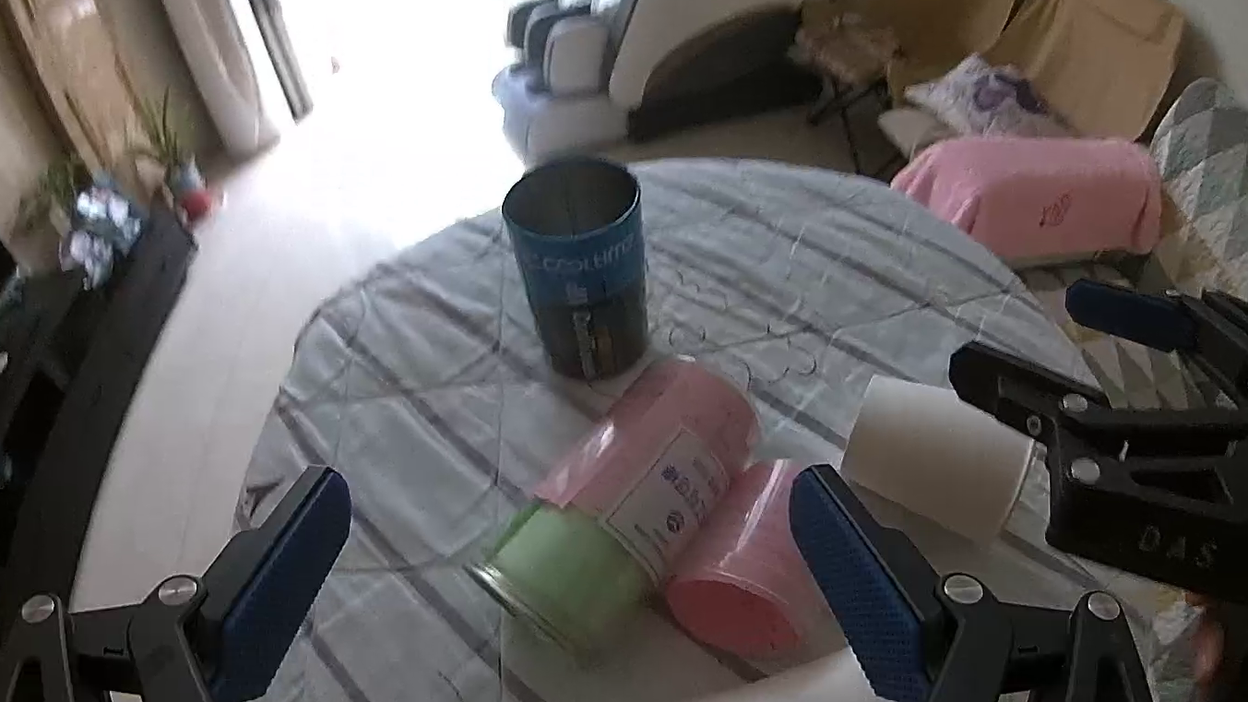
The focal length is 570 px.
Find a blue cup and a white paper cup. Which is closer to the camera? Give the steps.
Blue cup: at (576, 213), depth ~ 29.2 cm
White paper cup: at (919, 446), depth ~ 21.1 cm
Compare the depths: 21.1 < 29.2
Closer to the camera: white paper cup
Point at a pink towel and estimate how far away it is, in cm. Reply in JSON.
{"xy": [1027, 196], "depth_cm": 64.5}
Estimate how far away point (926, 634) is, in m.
0.059
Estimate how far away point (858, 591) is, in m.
0.077
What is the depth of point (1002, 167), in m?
0.648
